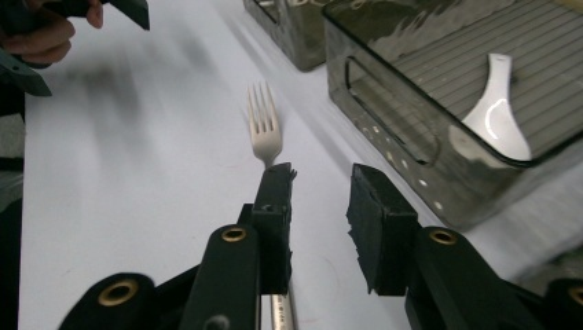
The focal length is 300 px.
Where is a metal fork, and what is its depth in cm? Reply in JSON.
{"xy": [264, 125], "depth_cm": 24.8}
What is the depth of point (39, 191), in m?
0.249
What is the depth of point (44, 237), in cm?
22.2
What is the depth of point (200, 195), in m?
0.220
